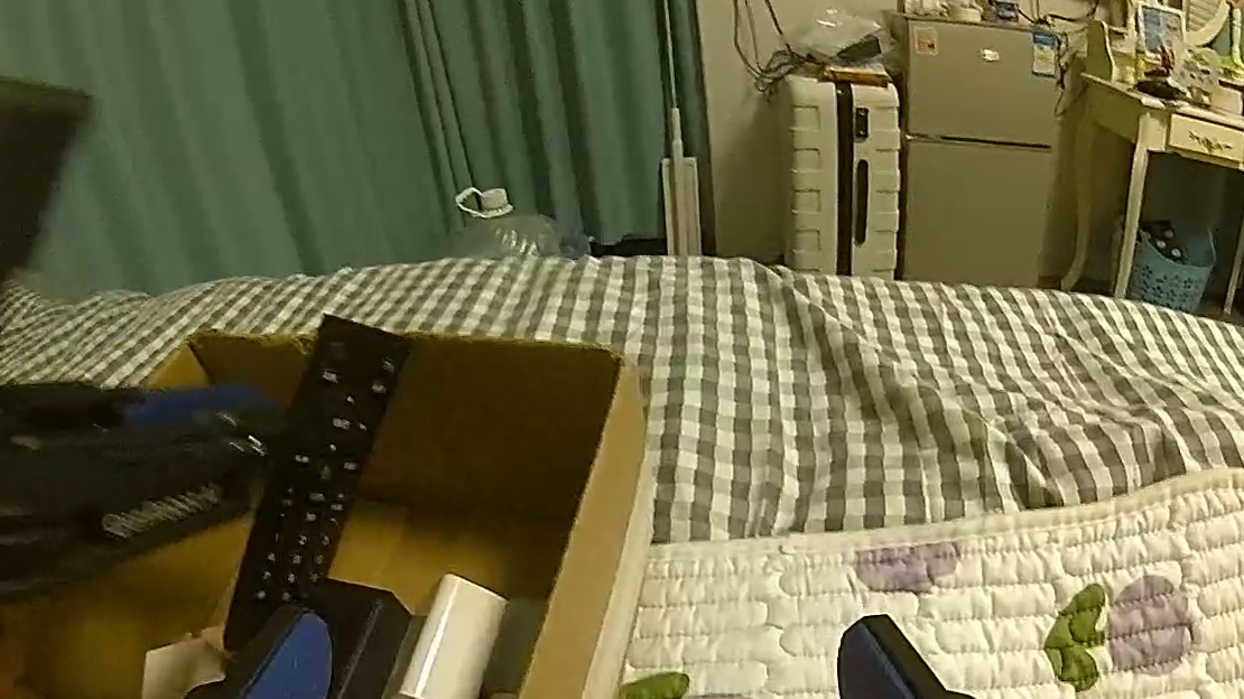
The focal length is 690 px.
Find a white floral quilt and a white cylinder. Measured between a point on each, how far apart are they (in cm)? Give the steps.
White floral quilt: at (981, 625), depth ~ 23.3 cm
White cylinder: at (454, 648), depth ~ 23.0 cm
Offset across the image ~ 20.2 cm
Depth offset = 23.3 - 23.0 = 0.3 cm
Total distance = sqrt(offset across the image**2 + depth offset**2) = sqrt(20.2**2 + 0.3**2) = 20.2 cm
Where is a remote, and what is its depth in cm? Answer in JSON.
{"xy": [319, 480], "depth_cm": 25.2}
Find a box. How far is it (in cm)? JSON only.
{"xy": [577, 569], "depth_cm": 18.6}
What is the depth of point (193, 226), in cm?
122.4
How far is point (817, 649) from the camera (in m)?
0.245
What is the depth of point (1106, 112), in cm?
128.9
